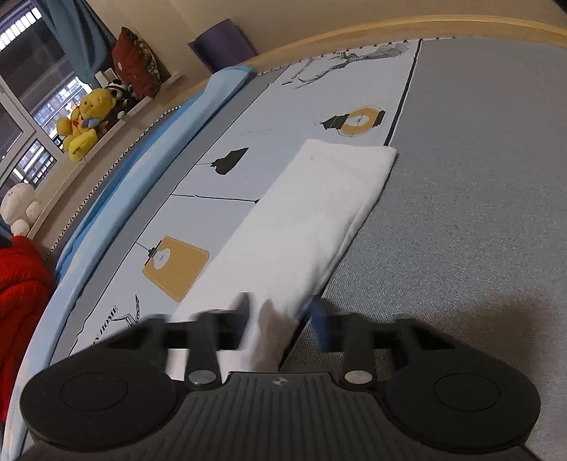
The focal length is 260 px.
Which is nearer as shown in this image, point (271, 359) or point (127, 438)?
point (127, 438)

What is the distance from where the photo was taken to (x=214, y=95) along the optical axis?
0.587 meters

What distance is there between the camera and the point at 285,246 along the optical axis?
0.711 ft

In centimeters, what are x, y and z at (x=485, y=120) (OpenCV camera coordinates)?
(20.2, -11.6, 18.4)

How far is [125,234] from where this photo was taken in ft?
1.386

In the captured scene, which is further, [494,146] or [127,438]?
[494,146]

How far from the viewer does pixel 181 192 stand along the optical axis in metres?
0.394

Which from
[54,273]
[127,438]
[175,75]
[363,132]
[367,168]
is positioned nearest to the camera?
[127,438]

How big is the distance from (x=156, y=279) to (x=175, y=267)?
34 millimetres

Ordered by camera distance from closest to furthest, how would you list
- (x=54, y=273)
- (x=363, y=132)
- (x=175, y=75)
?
1. (x=363, y=132)
2. (x=54, y=273)
3. (x=175, y=75)

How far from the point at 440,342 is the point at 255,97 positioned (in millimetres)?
568

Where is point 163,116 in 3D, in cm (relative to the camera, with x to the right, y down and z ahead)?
(-52.4, -54.4, 101.4)

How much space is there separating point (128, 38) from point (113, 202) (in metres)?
0.941

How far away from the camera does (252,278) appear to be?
0.699ft

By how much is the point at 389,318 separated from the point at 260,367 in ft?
0.282

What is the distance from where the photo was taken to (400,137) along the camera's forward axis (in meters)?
0.229

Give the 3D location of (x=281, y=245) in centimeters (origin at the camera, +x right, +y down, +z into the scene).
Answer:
(0.1, 0.6, 22.0)

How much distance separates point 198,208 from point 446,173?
0.284 m

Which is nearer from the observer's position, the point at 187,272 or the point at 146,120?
the point at 187,272

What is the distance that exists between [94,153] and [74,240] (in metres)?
0.485

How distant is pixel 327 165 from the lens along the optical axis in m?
0.255

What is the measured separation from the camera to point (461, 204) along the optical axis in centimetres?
15.6

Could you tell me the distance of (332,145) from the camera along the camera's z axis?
0.889 feet
